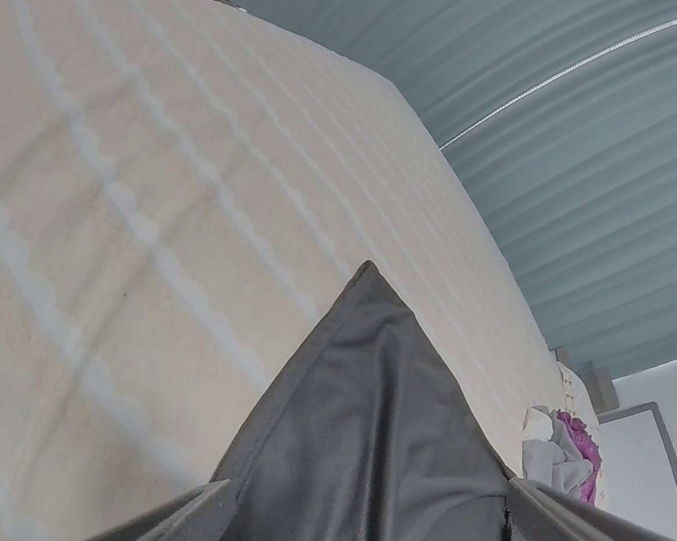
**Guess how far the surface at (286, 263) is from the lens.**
roughly 10.2 in

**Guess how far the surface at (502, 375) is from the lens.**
roughly 20.9 in

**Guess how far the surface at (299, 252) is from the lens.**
roughly 11.0 in

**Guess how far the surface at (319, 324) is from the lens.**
roughly 9.7 in

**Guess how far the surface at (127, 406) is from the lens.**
roughly 5.0 in

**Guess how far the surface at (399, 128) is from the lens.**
roughly 33.1 in

